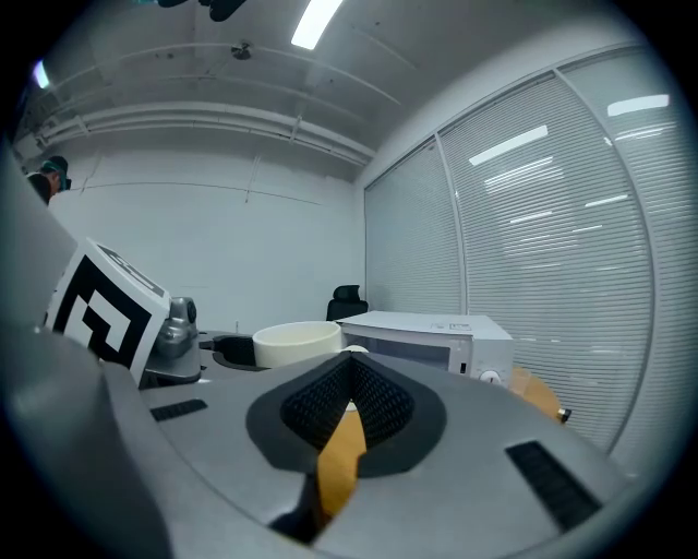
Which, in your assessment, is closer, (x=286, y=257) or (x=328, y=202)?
(x=286, y=257)

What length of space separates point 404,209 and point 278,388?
64.95 inches

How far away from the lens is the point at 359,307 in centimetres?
166.2

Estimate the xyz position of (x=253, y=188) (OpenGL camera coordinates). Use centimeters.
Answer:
(-114.5, 103.9, -165.3)

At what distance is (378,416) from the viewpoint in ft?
0.241

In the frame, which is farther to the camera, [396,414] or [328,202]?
[328,202]

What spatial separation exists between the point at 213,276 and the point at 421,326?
190.3 centimetres

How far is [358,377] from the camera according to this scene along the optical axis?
9.6 cm

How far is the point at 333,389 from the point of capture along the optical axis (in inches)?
3.31

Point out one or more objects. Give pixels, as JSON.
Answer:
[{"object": "handle", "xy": [350, 351]}]

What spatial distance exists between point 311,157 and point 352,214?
3.365ft

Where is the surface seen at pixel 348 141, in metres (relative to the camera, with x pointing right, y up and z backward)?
(-0.023, 1.604, -1.642)

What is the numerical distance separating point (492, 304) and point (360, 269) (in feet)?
4.761

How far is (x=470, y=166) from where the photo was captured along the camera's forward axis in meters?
0.880

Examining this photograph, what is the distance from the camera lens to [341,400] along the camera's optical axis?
3.59 inches

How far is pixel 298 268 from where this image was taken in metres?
1.846

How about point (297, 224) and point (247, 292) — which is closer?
point (247, 292)

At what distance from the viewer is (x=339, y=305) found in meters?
1.820
